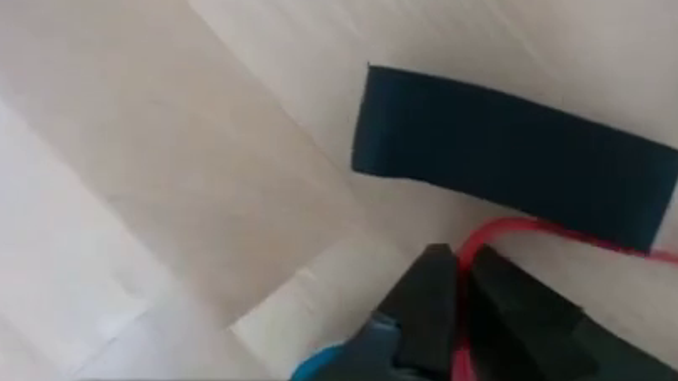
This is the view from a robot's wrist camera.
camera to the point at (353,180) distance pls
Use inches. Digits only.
4.6
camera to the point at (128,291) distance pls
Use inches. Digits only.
5.4
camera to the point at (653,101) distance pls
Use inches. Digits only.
3.8
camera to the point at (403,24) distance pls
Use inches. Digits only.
4.1
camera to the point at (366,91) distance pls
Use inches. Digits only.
4.1
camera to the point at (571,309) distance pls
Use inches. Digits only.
2.9
